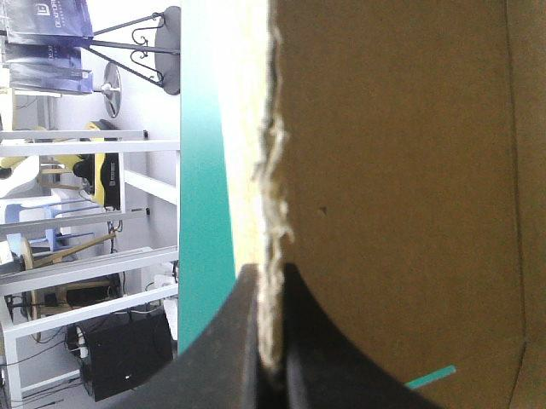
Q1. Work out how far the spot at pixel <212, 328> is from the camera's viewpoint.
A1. About 8 cm

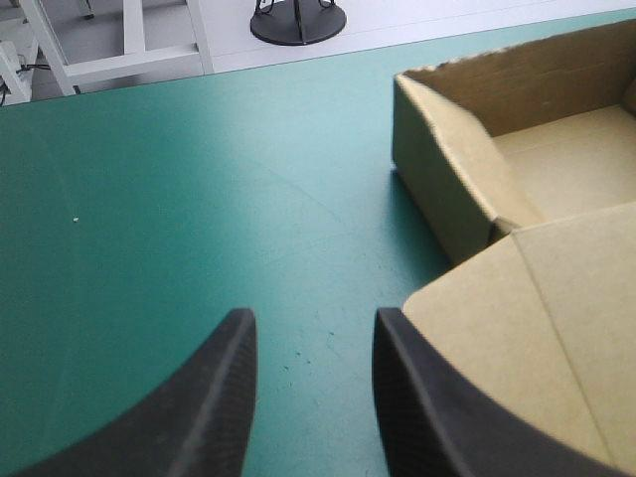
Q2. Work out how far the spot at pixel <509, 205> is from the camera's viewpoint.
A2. About 37 cm

